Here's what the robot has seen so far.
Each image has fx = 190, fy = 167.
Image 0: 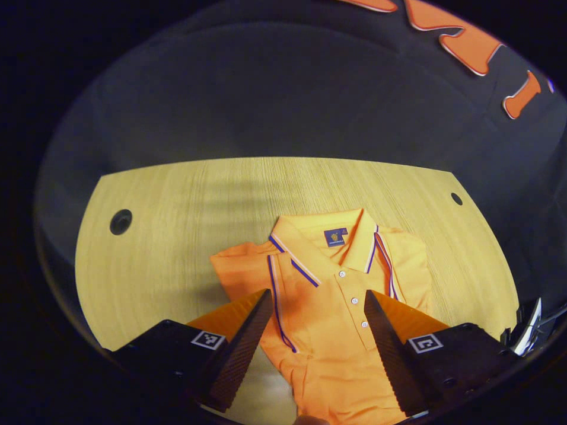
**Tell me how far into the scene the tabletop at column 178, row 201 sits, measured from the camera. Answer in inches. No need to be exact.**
Roughly 12 inches.

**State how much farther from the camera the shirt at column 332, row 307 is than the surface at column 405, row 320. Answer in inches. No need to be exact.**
Roughly 5 inches.

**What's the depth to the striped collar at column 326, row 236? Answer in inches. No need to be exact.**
Roughly 11 inches.

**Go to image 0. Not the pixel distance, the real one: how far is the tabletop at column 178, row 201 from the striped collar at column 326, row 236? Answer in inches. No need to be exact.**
Roughly 10 inches.

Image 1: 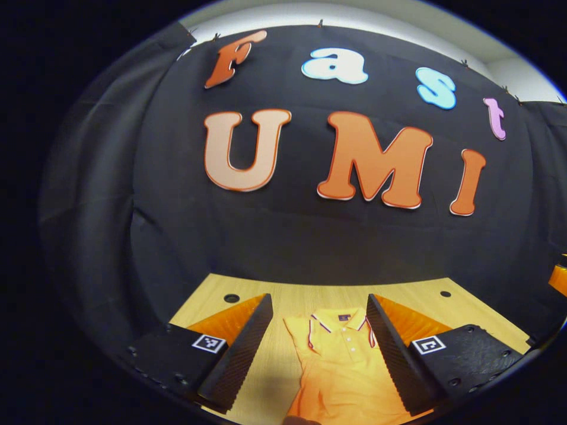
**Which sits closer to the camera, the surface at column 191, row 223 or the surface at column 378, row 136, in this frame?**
The surface at column 378, row 136.

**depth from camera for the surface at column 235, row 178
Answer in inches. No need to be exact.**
Roughly 23 inches.

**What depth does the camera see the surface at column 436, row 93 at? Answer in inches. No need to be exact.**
Roughly 17 inches.

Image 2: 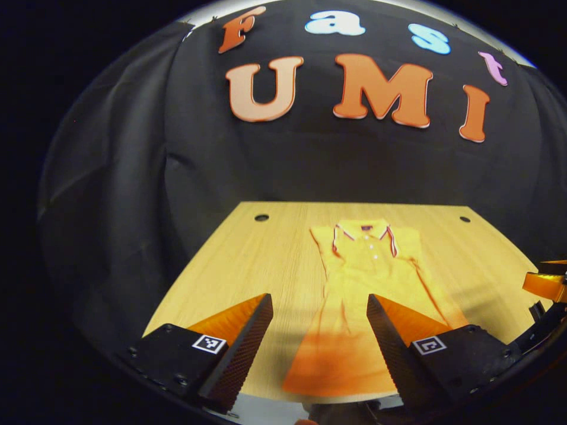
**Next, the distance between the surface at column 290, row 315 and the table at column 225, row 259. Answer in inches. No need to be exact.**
Roughly 10 inches.

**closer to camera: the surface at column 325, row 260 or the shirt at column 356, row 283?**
The shirt at column 356, row 283.

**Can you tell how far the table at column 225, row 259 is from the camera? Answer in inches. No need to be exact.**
Roughly 19 inches.

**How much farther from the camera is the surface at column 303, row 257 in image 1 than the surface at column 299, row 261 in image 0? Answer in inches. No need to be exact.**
15 inches.

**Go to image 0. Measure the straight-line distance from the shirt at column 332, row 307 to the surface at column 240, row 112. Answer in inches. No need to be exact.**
Roughly 14 inches.

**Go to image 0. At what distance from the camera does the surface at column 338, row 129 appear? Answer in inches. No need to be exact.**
Roughly 13 inches.

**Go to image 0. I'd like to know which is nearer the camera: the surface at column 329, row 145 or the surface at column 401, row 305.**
The surface at column 401, row 305.

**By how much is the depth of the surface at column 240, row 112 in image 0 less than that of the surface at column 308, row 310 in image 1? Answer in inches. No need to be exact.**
11 inches.

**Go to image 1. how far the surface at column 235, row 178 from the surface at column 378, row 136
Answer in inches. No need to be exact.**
Roughly 19 inches.

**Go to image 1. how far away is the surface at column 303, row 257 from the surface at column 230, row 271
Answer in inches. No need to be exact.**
Roughly 12 inches.

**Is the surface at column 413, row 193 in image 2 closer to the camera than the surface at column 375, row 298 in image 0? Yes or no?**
No.

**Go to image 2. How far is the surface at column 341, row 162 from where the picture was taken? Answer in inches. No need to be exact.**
Roughly 26 inches.

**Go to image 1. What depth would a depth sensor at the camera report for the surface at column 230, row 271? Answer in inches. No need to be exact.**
Roughly 27 inches.

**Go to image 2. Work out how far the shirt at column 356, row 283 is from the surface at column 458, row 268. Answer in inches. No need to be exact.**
Roughly 11 inches.

